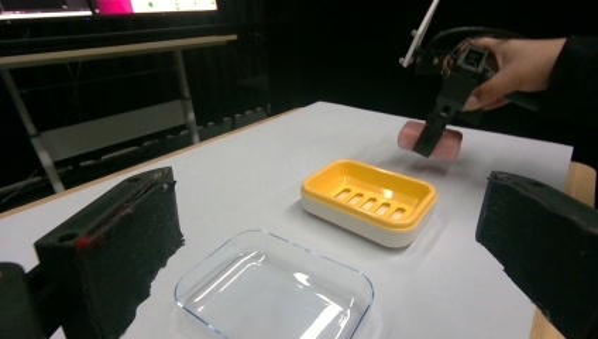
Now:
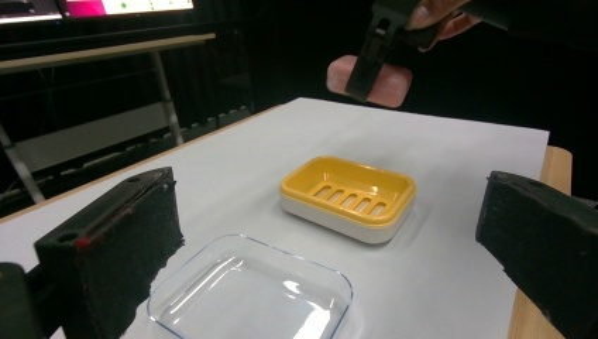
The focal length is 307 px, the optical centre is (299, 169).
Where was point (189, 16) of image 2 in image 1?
[212, 17]
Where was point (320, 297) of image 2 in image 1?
[340, 296]
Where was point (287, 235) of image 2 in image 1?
[307, 234]
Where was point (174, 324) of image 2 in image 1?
[198, 311]
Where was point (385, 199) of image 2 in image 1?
[405, 205]
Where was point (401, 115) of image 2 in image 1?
hidden
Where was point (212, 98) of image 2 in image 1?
[229, 98]
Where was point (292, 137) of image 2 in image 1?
[312, 140]
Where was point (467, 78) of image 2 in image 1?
hidden
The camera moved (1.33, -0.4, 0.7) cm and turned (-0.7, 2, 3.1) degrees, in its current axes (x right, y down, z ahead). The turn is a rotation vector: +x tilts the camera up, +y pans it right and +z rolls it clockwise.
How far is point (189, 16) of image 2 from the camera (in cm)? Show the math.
Same point in image 1: (212, 17)
Lens distortion: small
With the camera's turn undone = (212, 17) rotated by (0.7, -2, -3.1) degrees = (191, 16)
Shift in x = 191 - 189 = 2 px, too small to triangulate
Depth ≈ 188.6 cm
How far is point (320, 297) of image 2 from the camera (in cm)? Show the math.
Same point in image 1: (340, 296)
Lens distortion: small
With the camera's turn undone = (340, 296) rotated by (0.7, -2, -3.1) degrees = (336, 289)
Shift in x = 336 - 320 = 16 px
Pixels from centre = 336 - 299 = 37 px
Depth = (focal length × move right - pixels from centre × move ahead) / shift = (307 × 1.33 - 37 × 0.7) / 16 = (408.31 - 25.9) / 16 = 382.41 / 16 = 23.9 cm
